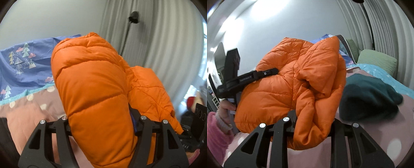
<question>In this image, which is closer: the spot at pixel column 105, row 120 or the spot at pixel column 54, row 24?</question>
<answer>The spot at pixel column 105, row 120.</answer>
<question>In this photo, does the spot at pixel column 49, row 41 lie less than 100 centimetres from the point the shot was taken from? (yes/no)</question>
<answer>Yes.</answer>
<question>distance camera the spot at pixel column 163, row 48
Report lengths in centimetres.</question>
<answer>64.9 centimetres.</answer>
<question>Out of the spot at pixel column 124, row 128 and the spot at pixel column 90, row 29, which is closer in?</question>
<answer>The spot at pixel column 124, row 128.</answer>
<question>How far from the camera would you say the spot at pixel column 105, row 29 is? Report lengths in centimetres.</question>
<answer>112.2 centimetres.</answer>
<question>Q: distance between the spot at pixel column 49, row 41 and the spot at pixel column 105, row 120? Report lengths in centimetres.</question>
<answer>96.1 centimetres.</answer>
